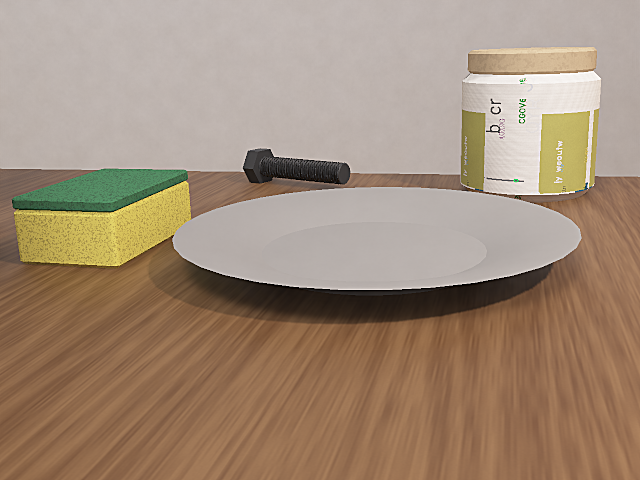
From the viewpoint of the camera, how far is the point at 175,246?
337 millimetres

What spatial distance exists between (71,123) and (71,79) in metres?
0.17

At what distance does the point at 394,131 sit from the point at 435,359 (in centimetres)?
289.6

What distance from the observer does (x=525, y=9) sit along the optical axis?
300.2cm

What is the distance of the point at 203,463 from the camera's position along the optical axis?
0.19m

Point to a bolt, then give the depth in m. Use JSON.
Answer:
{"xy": [290, 168], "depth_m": 0.544}

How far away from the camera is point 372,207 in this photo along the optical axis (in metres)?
0.43

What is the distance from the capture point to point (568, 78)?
451 mm

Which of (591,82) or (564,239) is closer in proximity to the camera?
(564,239)

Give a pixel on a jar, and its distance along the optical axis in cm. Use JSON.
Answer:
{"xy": [530, 122], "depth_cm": 45.5}

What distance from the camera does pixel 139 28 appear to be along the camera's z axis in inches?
114.19

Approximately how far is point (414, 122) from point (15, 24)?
163.5cm

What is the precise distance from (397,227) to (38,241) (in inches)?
7.38

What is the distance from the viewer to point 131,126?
9.828ft

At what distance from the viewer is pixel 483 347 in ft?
0.84

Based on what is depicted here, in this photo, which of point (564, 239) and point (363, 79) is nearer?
point (564, 239)

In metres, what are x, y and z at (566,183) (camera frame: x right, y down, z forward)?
(0.156, -0.036, 0.466)

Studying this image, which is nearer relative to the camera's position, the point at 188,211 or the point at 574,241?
the point at 574,241

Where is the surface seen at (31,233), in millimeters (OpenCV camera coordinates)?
(-144, -3, 366)
